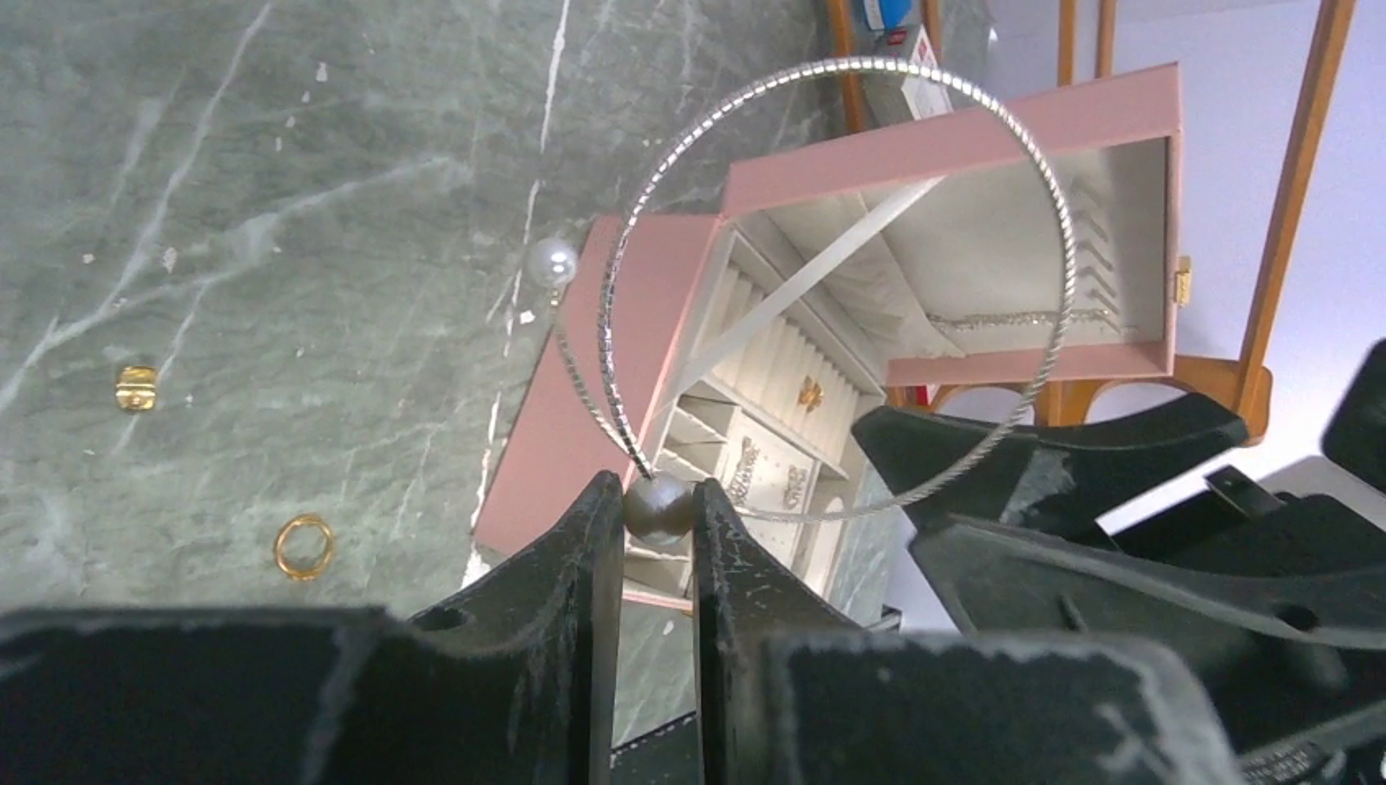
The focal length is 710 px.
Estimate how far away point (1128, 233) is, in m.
0.302
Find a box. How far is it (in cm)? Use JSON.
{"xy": [907, 98], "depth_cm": 51.8}
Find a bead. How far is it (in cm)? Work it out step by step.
Pixel: (656, 506)
Opposite edges: (659, 473), (659, 545)
Size in pixels = 545 - 473 = 72 px
Real size ≈ 1.4 cm
Depth = focal length * real size / size in pixels = 710 * 1.4 / 72 = 13.8 cm
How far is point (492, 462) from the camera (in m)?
0.334
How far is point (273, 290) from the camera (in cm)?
24.6
